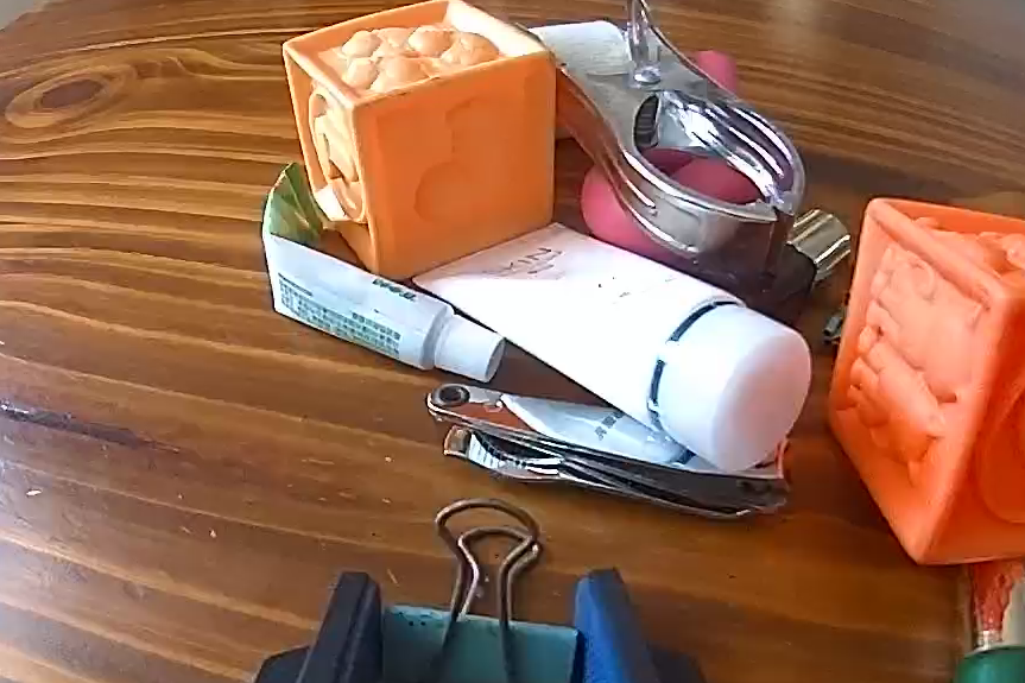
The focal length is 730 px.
Operator: If a person looks straight into the lens, is the teal binder clip at pixel x=478, y=659 on their right side relative to the metal clamp at pixel x=679, y=155?
Robot: yes
Operator: Seen from the camera, does reaching the teal binder clip at pixel x=478, y=659 from its right put the hand between the metal clamp at pixel x=679, y=155 and the teal binder clip at pixel x=478, y=659?
Robot: yes
Operator: For someone standing behind the camera and facing the same way, is the white tube at pixel x=644, y=339 to their right or left of the small green-white tube at pixel x=359, y=297?
Robot: right
Operator: If fog creeps into the image from the bottom edge, which of the small green-white tube at pixel x=359, y=297 or the teal binder clip at pixel x=478, y=659 is swallowed first?
Robot: the teal binder clip
Operator: If a horizontal line swept up the image from its bottom edge, which would it touch first, the metal clamp at pixel x=679, y=155 or the small green-white tube at pixel x=359, y=297?
Robot: the small green-white tube
